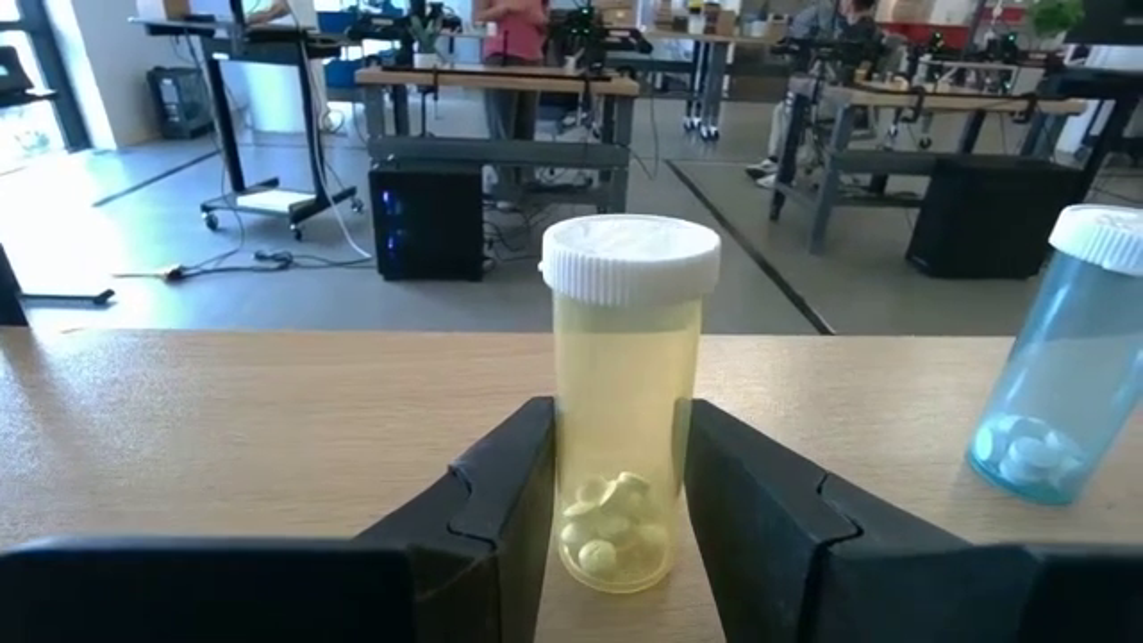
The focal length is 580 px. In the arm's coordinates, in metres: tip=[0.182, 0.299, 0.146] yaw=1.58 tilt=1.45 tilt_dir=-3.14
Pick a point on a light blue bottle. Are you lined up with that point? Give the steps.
Light blue bottle: at (1058, 358)
Going straight down, the gripper lands at: (628, 427)
Gap right in the picture ≈ 0.090 m
Gap up in the picture ≈ 0.014 m
Picture right, in the arm's axes = (cos(yaw), sin(yaw)) = (cos(1.58), sin(1.58)) = (-0.009, 1.000)
Picture up, in the arm's axes = (-sin(yaw), cos(yaw)) = (-1.000, -0.009)
Move = gap right * picture right + gap up * picture up = 0.090 * (-0.009, 1.000) + 0.014 * (-1.000, -0.009) = (-0.015, 0.090) m
Goal = tip + move = (0.182, 0.299) + (-0.015, 0.090) = (0.167, 0.389) m
Distance to move = sqrt((-0.015)^2 + 0.090^2) = 0.091 m
Lined up (within 0.02 m)? 0.091 >= 0.02, so no
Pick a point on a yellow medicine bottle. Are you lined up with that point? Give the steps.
Yellow medicine bottle: at (624, 358)
Going straight down, the gripper lands at: (628, 427)
Gap right in the picture ≈ -0.003 m
Gap up in the picture ≈ -0.013 m (as if seen from straight overhead; perspective puts the point's pixel above the landing spot)
Picture right, in the arm's axes = (cos(yaw), sin(yaw)) = (cos(1.58), sin(1.58)) = (-0.009, 1.000)
Picture up, in the arm's axes = (-sin(yaw), cos(yaw)) = (-1.000, -0.009)
Move = gap right * picture right + gap up * picture up = -0.003 * (-0.009, 1.000) + (-0.013) * (-1.000, -0.009) = (0.013, -0.003) m
Goal = tip + move = (0.182, 0.299) + (0.013, -0.003) = (0.195, 0.296) m
Distance to move = sqrt(0.013^2 + (-0.003)^2) = 0.013 m
Lined up (within 0.02 m)? 0.013 < 0.02, so yes
